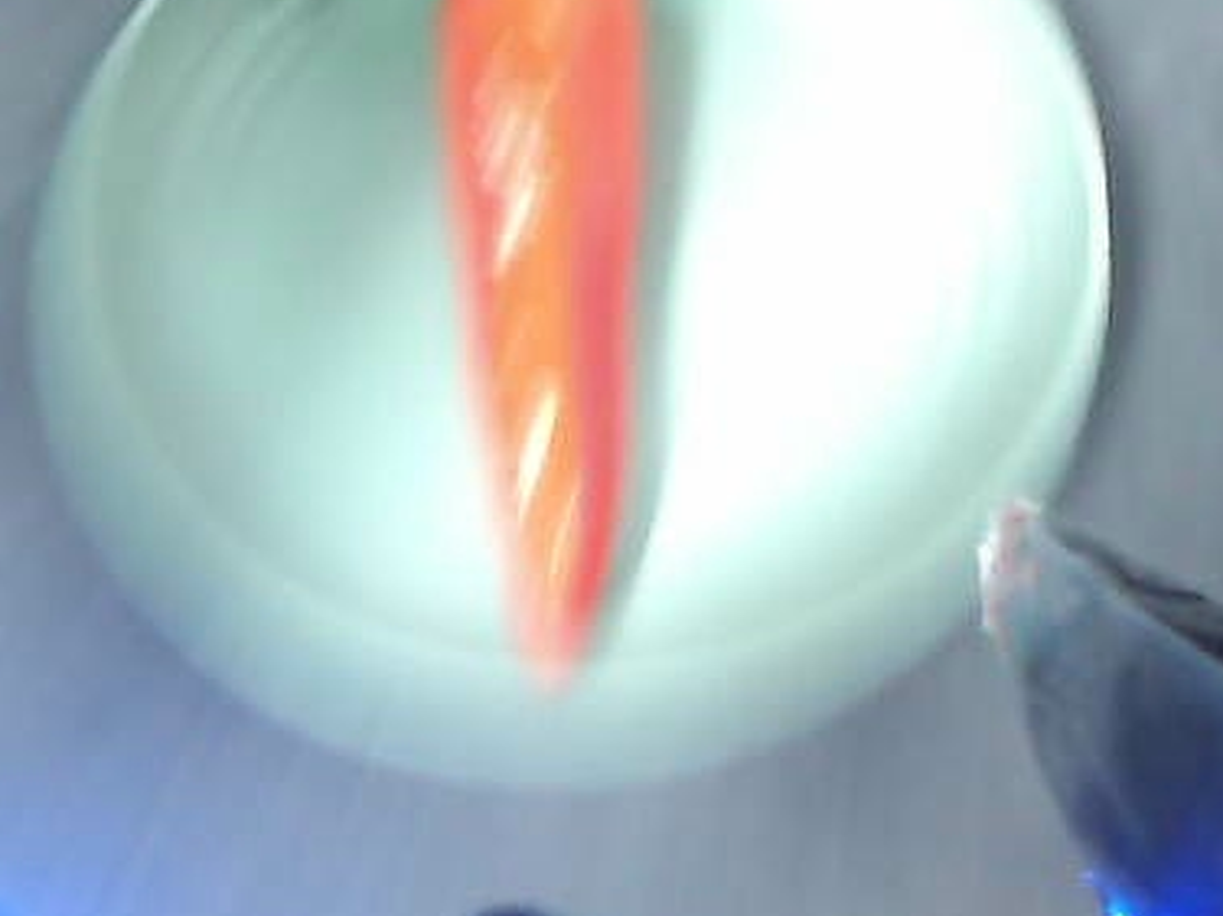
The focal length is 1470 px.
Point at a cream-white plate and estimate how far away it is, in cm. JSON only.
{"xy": [875, 164], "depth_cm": 29.0}
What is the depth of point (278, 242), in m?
0.31
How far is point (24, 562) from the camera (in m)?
0.30
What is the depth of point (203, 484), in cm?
29.6
